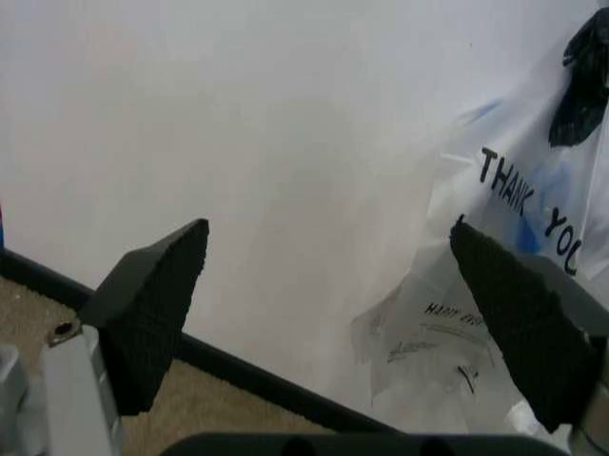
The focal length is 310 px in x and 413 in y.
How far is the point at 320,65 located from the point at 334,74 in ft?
0.069

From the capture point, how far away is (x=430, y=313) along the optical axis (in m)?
0.375

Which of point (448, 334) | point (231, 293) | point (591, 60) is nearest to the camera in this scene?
point (591, 60)

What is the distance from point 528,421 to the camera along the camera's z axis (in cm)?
47.7

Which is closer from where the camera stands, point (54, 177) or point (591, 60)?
point (591, 60)

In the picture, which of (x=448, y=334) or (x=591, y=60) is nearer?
(x=591, y=60)

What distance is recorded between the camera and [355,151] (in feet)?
1.439

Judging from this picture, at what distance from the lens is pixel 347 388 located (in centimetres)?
58.1

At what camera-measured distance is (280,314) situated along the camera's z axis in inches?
21.41

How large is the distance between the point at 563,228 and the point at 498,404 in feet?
0.785

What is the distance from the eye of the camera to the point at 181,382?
1.885ft

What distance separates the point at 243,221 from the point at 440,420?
0.461 m

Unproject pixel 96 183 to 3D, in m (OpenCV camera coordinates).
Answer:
(-0.340, -0.058, 0.502)

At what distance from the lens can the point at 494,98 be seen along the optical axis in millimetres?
397

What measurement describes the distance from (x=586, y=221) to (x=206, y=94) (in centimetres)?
52.5

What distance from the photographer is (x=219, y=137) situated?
1.490 feet

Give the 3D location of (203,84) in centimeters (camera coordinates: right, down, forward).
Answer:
(-14.1, -15.5, 43.2)

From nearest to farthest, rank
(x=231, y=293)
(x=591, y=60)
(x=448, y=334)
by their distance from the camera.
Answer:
1. (x=591, y=60)
2. (x=448, y=334)
3. (x=231, y=293)

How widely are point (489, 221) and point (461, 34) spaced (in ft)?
0.578

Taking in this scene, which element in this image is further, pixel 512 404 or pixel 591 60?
pixel 512 404

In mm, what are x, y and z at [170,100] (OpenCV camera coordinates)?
(-192, -142, 445)

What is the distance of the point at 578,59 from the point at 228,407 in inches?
25.21

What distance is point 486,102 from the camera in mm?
399
